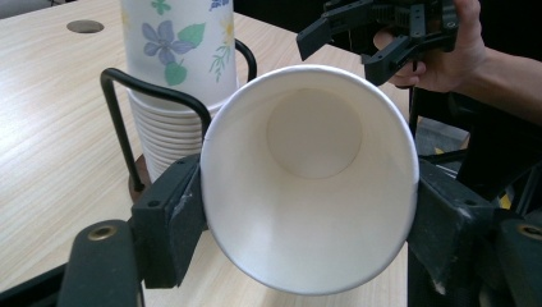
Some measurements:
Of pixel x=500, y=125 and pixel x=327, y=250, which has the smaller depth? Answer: pixel x=327, y=250
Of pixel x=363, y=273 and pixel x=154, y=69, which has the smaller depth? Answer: pixel x=363, y=273
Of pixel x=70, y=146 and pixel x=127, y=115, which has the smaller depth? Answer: pixel x=70, y=146
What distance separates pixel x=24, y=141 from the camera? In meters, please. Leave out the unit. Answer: 0.260
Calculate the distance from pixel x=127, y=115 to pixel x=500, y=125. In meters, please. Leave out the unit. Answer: 0.472
